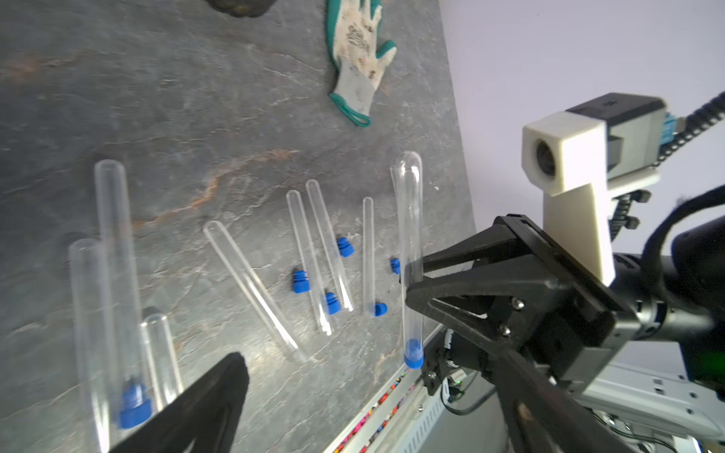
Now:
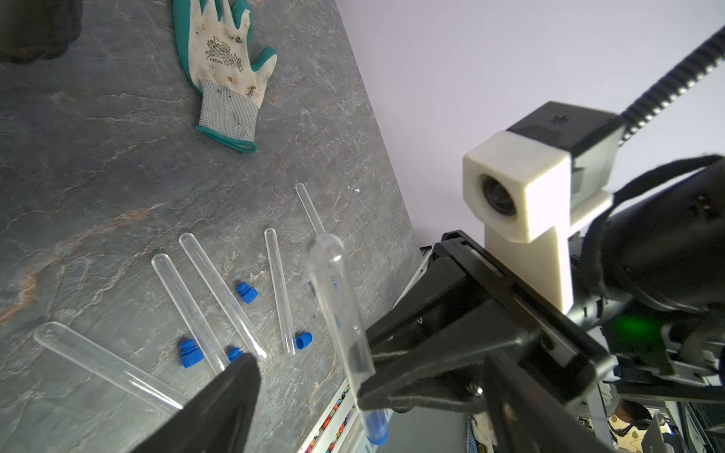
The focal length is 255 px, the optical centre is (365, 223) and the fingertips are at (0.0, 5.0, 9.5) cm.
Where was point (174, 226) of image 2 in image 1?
[304, 172]
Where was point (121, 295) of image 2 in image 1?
[263, 215]
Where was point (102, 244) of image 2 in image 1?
[258, 169]
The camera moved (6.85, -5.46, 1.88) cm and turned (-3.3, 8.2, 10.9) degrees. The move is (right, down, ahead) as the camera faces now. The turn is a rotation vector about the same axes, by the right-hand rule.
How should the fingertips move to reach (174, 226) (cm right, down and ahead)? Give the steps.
In image 1: (304, 172)
Lens distortion: small
Corrected for the turn = (304, 172) rotated by (3.3, -8.2, -10.9) degrees = (252, 171)
Disparity in x = 252 - 174 = 78 px
Pixels from centre = 252 - 365 = -113 px
Depth = (focal length * move right - pixels from centre * move ahead) / disparity = (255 * 6.85 - (-113) * 1.88) / 78 = (1746.75 - (-212.44)) / 78 = 1959.19 / 78 = 25.1 cm
Right of the camera = (x - centre x) * depth / focal length = (174 - 365) * 25.1 / 255 = -18.8 cm
Down from the camera = (y - centre y) * depth / focal length = (226 - 223) * 25.1 / 255 = 0.3 cm
Offset = (right, down, depth) - fingertips = (-18.8, 0.3, 25.1) - (0.0, 5.0, 9.5) = (-18.8, -4.7, 15.6) cm
Between the fingers? no
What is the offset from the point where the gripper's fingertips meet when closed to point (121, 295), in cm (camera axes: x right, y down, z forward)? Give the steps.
In image 1: (263, 215)
Lens distortion: small
Corrected for the turn = (263, 215) rotated by (3.3, -8.2, -10.9) degrees = (217, 224)
Disparity in x = 217 - 121 = 96 px
Pixels from centre = 217 - 365 = -148 px
Depth = (focal length * move right - pixels from centre * move ahead) / disparity = (255 * 6.85 - (-148) * 1.88) / 96 = (1746.75 - (-278.24)) / 96 = 2024.99 / 96 = 21.1 cm
Right of the camera ~ -20.3 cm
Down from the camera ~ 5.6 cm
Offset = (right, down, depth) - fingertips = (-20.3, 5.6, 21.1) - (0.0, 5.0, 9.5) = (-20.3, 0.6, 11.6) cm
Between the fingers? no
